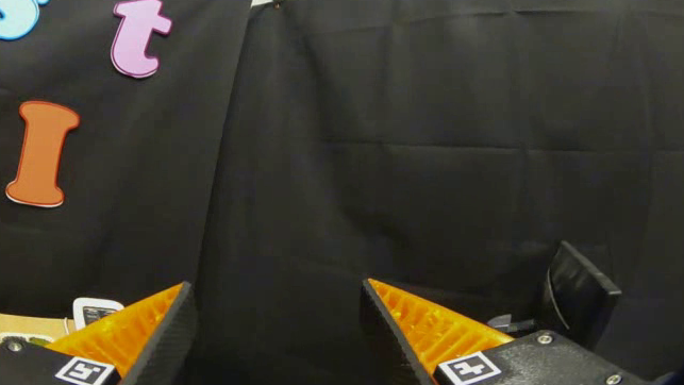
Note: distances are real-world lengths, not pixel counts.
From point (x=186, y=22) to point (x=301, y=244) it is 76.2 cm.
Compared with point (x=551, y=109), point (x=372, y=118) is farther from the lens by 20.7 cm.
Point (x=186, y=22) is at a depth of 77.1 cm.
